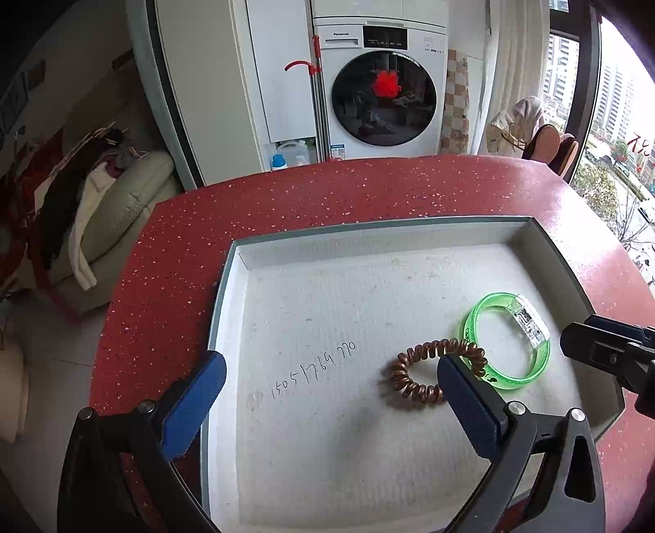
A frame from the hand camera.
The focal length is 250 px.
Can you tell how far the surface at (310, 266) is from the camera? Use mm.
213 millimetres

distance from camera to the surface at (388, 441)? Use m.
0.124 metres

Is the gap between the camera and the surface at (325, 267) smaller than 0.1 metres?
no

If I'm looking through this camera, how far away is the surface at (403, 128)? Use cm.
102.3 centimetres

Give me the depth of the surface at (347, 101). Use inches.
35.9 inches

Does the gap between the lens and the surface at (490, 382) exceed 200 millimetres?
no

